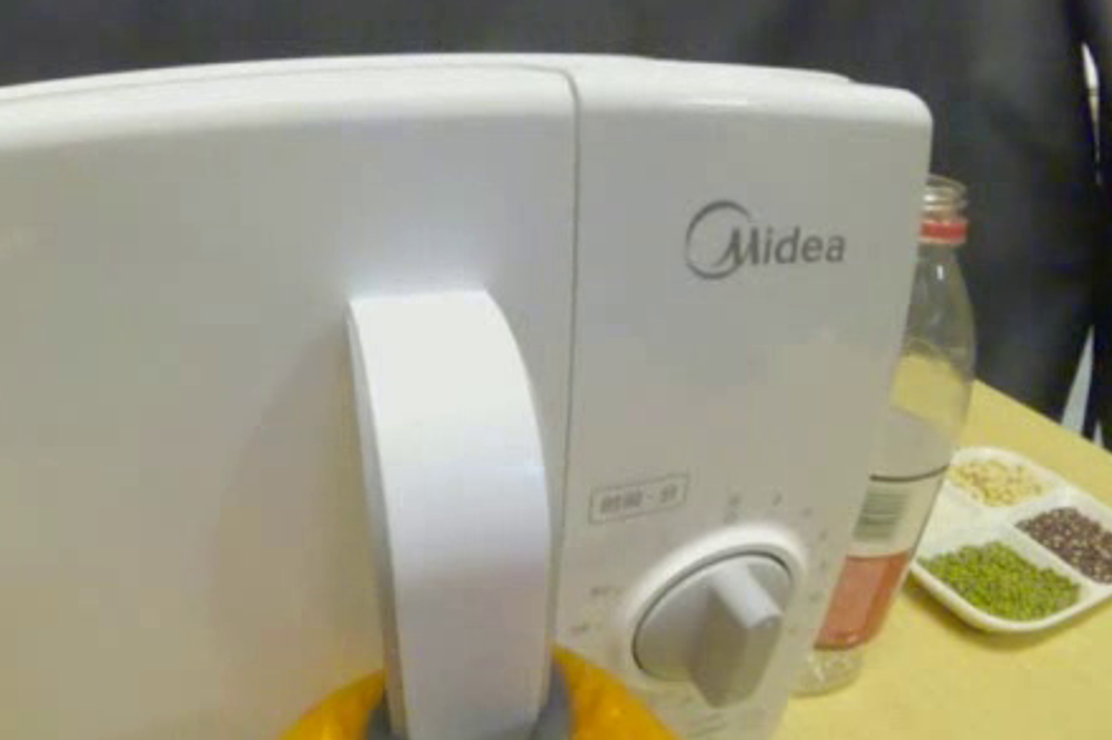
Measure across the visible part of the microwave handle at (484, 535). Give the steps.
Physical span: about 2.2 cm
Opposite edges: (378, 549), (551, 527)
Span in the image = sqrt((551 - 378)^2 + (549 - 527)^2) = 174 px
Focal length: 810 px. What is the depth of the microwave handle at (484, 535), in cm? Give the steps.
Distance = focal length * physical span / span in the image = 810 * 2.2 / 174 = 10.2 cm
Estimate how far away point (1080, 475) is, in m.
0.41
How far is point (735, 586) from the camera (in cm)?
14.3
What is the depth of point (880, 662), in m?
0.29
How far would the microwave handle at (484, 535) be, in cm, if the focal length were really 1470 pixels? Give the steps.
Distance = focal length * physical span / span in the image = 1470 * 2.2 / 174 = 18.6 cm
